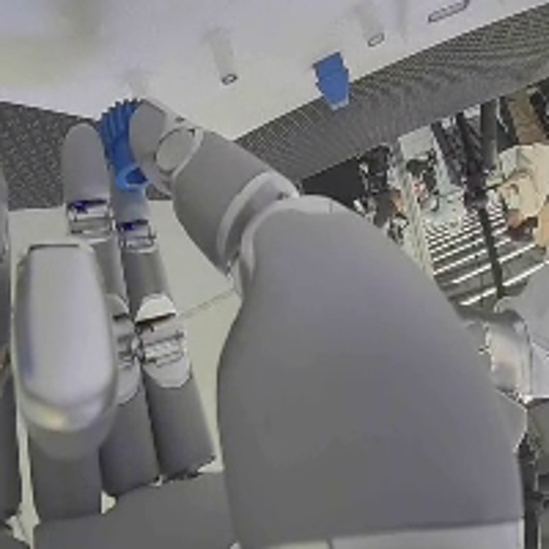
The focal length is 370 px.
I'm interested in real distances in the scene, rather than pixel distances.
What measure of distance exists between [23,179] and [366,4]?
0.755 feet

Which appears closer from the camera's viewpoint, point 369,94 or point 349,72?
point 349,72

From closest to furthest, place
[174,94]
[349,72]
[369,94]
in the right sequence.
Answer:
[174,94] < [349,72] < [369,94]

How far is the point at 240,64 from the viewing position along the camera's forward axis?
18.7 cm

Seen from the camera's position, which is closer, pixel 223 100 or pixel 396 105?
pixel 223 100

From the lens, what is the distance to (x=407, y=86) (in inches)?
13.39

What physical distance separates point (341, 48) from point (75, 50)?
15.4 cm

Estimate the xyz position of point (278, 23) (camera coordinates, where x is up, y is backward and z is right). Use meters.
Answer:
(0.095, -0.160, 0.004)

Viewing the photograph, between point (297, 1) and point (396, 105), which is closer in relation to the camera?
point (297, 1)

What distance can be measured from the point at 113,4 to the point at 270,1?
2.63 inches

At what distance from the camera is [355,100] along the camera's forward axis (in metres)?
0.330

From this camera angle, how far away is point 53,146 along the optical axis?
193 mm

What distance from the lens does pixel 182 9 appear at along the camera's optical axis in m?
0.126

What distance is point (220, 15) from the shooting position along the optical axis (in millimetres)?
139

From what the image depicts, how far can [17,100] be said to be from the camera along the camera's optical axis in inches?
5.15

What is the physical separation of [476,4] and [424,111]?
11.99 inches

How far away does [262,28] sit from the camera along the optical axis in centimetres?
16.1

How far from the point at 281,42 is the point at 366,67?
0.100 metres

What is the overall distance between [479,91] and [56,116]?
1.681 feet

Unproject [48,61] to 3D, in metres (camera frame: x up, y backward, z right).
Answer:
(0.067, -0.118, -0.087)

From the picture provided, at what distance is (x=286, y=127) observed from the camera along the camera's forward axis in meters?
0.340

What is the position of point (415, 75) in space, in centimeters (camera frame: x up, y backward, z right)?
(14.4, -31.3, 13.4)

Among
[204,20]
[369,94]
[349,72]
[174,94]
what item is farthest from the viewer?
[369,94]
